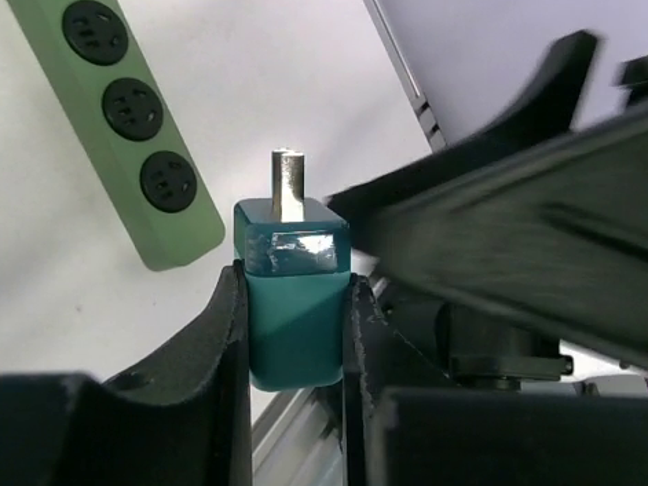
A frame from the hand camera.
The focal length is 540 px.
the point at column 277, row 318 depth value - 108 mm.
the point at column 361, row 132 depth from viewpoint - 506 mm.
the point at column 332, row 245 range from camera - 134 mm.
3D dist the point at column 421, row 84 to the point at column 277, row 318 - 591 mm.
distance from camera to the point at column 450, row 35 - 596 mm.
the point at column 13, row 64 depth estimate - 285 mm.
farther item, the point at column 421, row 84 vs the point at column 604, row 311 - The point at column 421, row 84.
